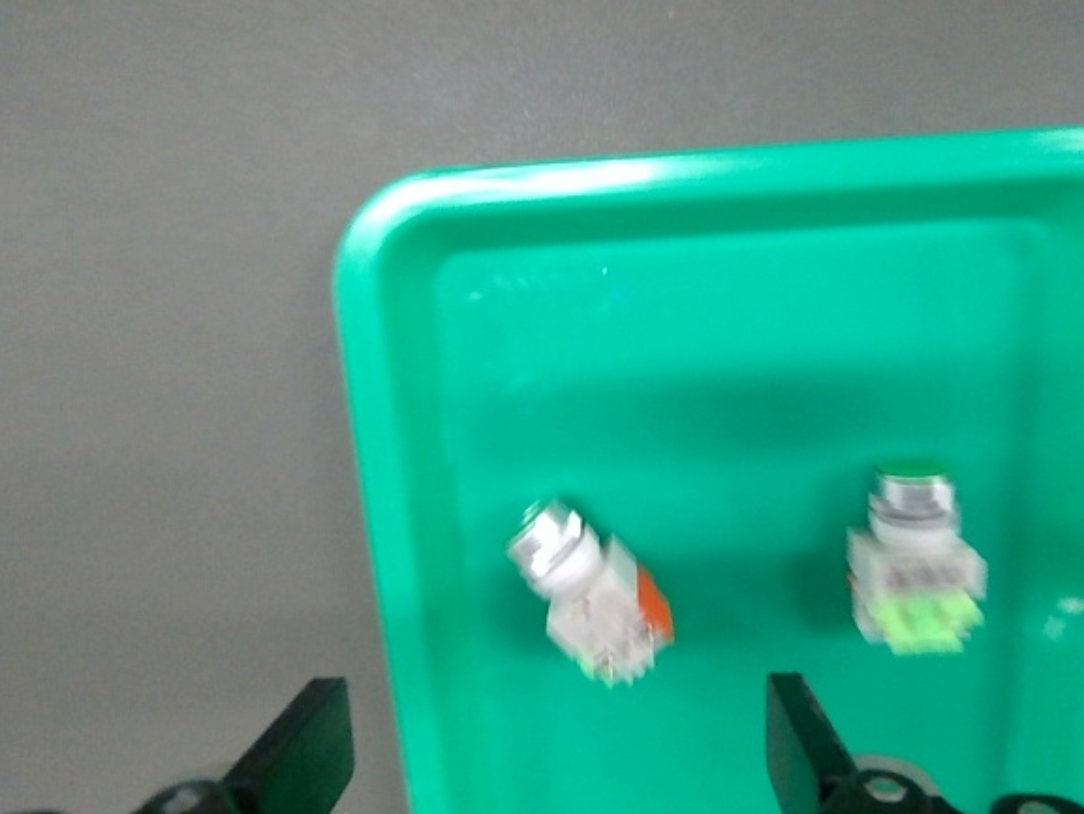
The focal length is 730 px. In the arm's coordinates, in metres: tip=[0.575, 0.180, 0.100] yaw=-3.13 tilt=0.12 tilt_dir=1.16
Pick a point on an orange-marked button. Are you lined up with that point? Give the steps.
Orange-marked button: at (598, 596)
Going straight down, the gripper lands at: (588, 584)
Error right in the picture ≈ 0.004 m
Error up in the picture ≈ -0.004 m
Picture right, in the arm's axes = (cos(yaw), sin(yaw)) = (cos(-3.13), sin(-3.13)) = (-1.000, -0.012)
Picture up, in the arm's axes = (-sin(yaw), cos(yaw)) = (0.012, -1.000)
Move = error right · picture right + error up · picture up = 0.004 · (-1.000, -0.012) + (-0.004) · (0.012, -1.000) = (-0.004, 0.004) m
Goal = tip + move = (0.575, 0.180) + (-0.004, 0.004) = (0.571, 0.184) m
Distance to move = √((-0.004)² + 0.004²) = 0.006 m
Lined up (within 0.02 m)? 0.006 < 0.02, so yes
